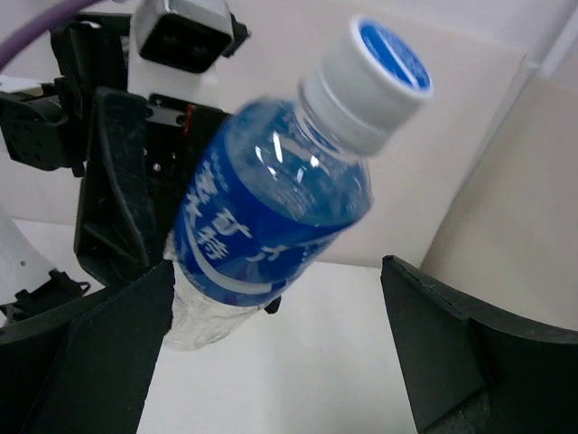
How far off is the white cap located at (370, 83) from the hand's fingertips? 78 millimeters
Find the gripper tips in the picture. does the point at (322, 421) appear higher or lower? lower
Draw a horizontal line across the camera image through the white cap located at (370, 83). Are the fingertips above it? no
